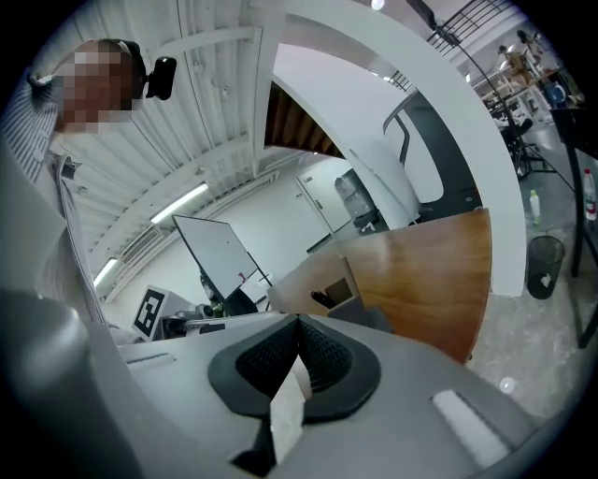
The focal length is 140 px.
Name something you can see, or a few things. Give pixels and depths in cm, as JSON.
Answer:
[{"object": "dark pen", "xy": [320, 300], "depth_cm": 18.0}, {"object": "pen holder", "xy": [338, 293], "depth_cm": 24.6}]

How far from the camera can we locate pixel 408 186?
116.6cm

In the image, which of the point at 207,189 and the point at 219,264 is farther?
the point at 207,189

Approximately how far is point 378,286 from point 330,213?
3713 mm

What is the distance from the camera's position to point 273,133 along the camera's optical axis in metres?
2.083

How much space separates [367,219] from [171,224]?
411.9 centimetres

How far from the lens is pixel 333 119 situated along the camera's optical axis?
107.8cm

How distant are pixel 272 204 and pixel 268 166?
0.962 m

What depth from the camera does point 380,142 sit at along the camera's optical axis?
117.2cm

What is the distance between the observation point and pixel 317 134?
2.185m

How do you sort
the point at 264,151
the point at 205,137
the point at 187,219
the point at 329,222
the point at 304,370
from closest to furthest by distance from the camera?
the point at 304,370, the point at 187,219, the point at 205,137, the point at 264,151, the point at 329,222

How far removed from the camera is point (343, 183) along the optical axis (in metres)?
2.373

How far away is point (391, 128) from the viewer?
0.863m

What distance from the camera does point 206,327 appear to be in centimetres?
11.2

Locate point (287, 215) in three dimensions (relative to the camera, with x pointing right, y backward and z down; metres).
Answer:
(-0.319, -3.576, -0.648)

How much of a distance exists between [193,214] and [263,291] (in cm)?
245.1

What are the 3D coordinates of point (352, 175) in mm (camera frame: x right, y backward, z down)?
(917, -2230, -1133)

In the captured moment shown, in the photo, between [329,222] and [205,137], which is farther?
[329,222]
